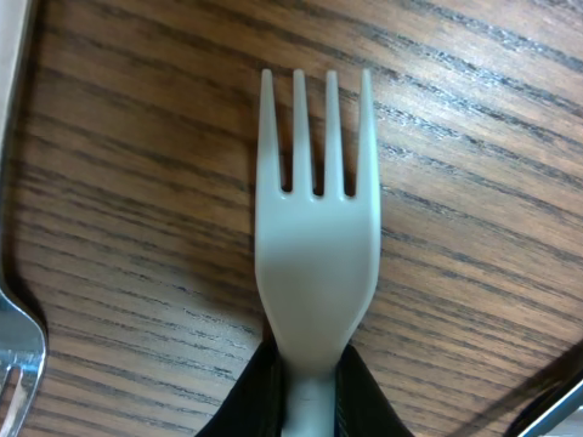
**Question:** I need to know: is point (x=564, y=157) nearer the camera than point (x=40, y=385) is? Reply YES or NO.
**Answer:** YES

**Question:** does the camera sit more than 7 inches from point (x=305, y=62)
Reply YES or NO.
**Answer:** NO

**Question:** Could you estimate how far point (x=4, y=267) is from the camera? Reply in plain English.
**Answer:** In camera coordinates, point (x=4, y=267) has a depth of 3.5 inches.

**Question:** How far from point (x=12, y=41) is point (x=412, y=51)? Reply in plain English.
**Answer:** Point (x=12, y=41) lies at a distance from point (x=412, y=51) of about 2.8 inches.

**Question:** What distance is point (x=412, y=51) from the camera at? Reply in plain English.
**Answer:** The camera depth at point (x=412, y=51) is 2.8 inches.

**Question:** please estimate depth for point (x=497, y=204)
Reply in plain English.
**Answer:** The picture puts point (x=497, y=204) at a depth of 3.2 inches.

